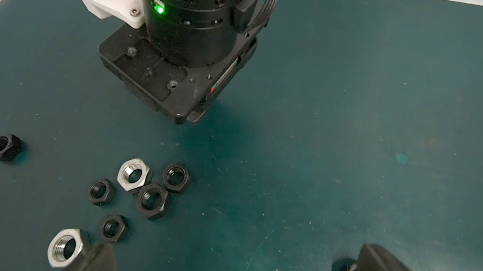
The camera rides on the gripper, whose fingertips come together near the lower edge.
### Whether the silver nut at pixel <60, 252> is to the gripper's right.
No.

### Relative to where the hand is now, is the black nut at pixel <153, 194> left or right? Tell me briefly.
Left, judging by the image.

### If the hand keeps moving straight where it points, how far until the fingertips are level with the silver nut at pixel <60, 252> (inches)? Tell me briefly.
About 2.5 in along the axis.

### Going 2 in along the direction the fingers point: short of the black nut at pixel <153, 194> still?
Yes.

